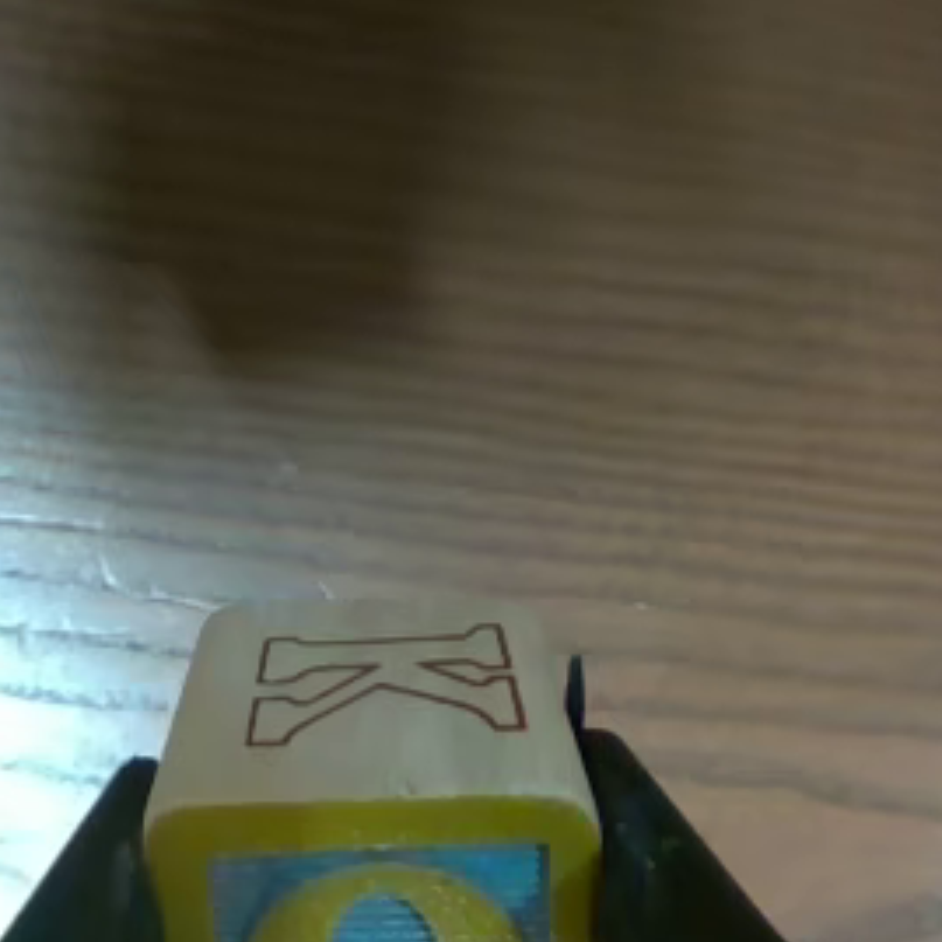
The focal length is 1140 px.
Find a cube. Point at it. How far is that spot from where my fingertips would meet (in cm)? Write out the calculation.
Where the fingertips would meet: pixel (341, 857), depth ≈ 9.5 cm
Cube: pixel (372, 835), depth ≈ 7.3 cm
Forward = object depth - fingertip depth = 7.3 - 9.5 = -2.2 cm
Right of the fingertips ≈ 0.2 cm
Down from the fingertips ≈ -0.9 cm
Straight-line distance = sqrt(forward^2 + right^2 + down^2) = sqrt((-2.2)^2 + 0.2^2 + (-0.9)^2) = 2.4 cm
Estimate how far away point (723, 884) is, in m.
0.07
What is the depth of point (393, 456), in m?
0.16
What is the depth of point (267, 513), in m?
0.16
